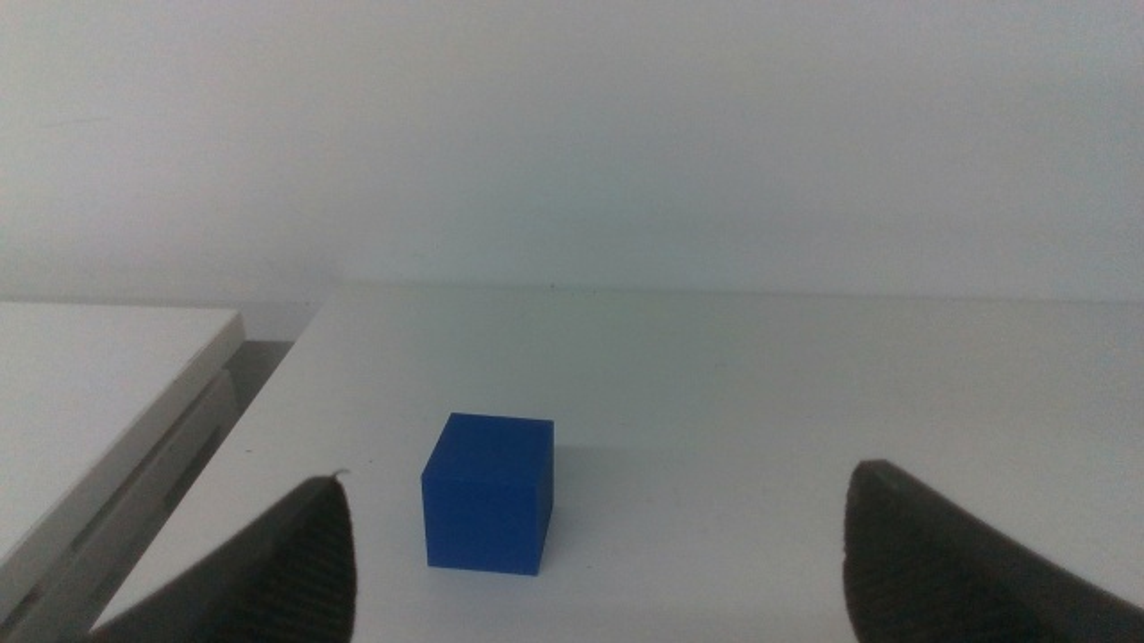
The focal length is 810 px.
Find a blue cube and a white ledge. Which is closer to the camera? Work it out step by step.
Blue cube: pixel (487, 495), depth ≈ 34.3 cm
White ledge: pixel (90, 411), depth ≈ 48.3 cm
Depths: 34.3 < 48.3
Closer to the camera: blue cube
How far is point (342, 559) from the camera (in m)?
0.113
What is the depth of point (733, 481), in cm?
42.7
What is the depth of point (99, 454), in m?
0.446
